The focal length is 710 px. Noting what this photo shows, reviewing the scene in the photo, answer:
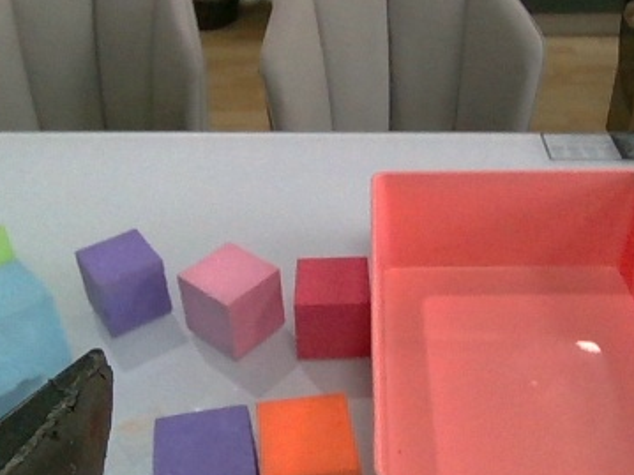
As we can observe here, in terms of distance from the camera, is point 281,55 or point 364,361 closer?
point 364,361

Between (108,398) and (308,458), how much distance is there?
0.342m

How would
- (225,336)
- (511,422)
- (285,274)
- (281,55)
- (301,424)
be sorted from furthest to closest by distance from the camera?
(281,55) → (285,274) → (225,336) → (511,422) → (301,424)

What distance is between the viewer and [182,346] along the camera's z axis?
1.986 ft

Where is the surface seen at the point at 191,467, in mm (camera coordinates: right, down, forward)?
(-75, 137, 426)

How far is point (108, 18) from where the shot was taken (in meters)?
1.188

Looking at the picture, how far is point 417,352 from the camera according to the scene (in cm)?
57.5

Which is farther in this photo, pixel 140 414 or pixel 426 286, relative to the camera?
pixel 426 286

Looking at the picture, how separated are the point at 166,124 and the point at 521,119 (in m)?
0.594

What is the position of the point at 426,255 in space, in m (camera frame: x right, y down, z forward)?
(0.103, 0.016, 0.659)

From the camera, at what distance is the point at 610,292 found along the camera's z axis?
62.6 cm

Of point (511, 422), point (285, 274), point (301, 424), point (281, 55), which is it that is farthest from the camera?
point (281, 55)

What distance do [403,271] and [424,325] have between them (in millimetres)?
76

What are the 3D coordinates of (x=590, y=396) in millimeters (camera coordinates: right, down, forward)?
(208, 121, 527)

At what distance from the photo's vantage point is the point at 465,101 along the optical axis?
3.924 feet

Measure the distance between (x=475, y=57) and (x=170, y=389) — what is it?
2.674 ft

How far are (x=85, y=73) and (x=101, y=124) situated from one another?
0.320 feet

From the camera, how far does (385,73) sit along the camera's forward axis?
1194 mm

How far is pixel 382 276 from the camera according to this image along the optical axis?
636 mm

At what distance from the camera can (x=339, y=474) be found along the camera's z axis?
16.52 inches

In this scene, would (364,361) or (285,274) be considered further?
(285,274)

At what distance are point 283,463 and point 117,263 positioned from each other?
0.257 m

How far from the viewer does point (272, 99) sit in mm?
1091
